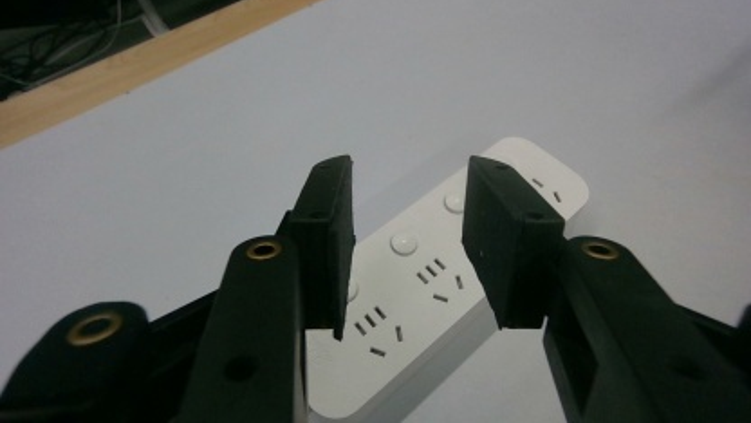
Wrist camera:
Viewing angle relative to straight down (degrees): 34°
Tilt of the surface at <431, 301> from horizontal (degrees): 2°
